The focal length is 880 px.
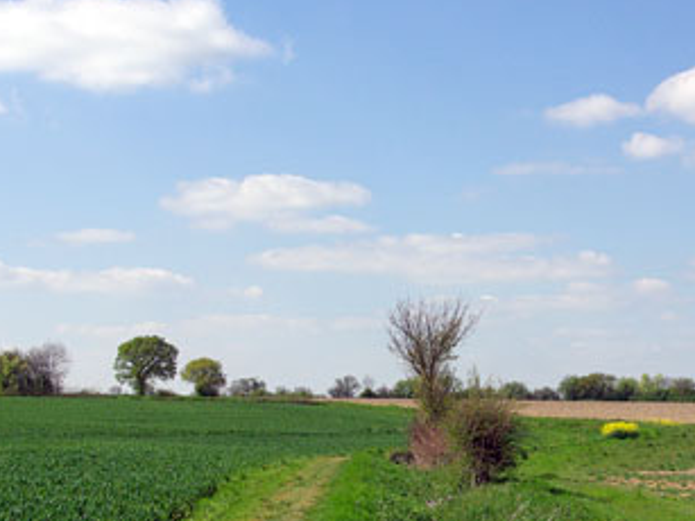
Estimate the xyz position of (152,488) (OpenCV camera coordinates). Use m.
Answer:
(-5.04, 5.94, 22.72)

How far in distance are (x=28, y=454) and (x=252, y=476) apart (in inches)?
389

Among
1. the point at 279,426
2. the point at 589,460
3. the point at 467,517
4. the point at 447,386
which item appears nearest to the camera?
the point at 467,517

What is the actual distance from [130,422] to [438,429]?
1702 inches

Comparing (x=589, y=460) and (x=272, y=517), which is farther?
(x=589, y=460)

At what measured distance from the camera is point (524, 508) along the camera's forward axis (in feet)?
57.9

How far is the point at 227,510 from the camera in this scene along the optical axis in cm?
2113

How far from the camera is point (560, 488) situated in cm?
2833

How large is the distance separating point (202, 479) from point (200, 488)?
2214 mm

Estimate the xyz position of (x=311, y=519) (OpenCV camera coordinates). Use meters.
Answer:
(-0.82, 5.97, 19.85)

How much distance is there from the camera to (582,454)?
49.7 m

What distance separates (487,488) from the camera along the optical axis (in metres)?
23.0

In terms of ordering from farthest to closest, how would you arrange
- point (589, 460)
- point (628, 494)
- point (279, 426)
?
point (279, 426) → point (589, 460) → point (628, 494)

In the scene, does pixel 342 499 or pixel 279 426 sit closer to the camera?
pixel 342 499

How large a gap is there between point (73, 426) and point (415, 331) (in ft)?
106

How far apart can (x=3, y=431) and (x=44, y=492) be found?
35.9 meters

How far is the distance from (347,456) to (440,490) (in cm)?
1721

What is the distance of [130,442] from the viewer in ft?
151

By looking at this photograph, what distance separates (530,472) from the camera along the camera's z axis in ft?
126

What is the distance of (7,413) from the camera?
73087 millimetres

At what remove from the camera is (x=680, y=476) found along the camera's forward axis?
3528 centimetres

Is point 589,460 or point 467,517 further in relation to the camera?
point 589,460

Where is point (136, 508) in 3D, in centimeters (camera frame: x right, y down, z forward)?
(-451, 536, 1881)
